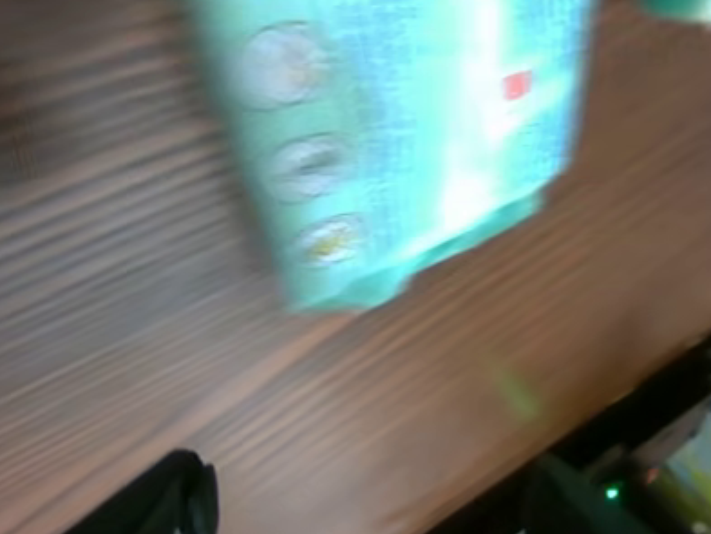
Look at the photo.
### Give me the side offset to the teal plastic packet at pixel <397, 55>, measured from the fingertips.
right by 0.7 centimetres

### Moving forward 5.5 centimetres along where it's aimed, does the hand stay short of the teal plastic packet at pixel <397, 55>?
no

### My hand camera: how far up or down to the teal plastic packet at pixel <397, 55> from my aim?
up by 6.2 centimetres

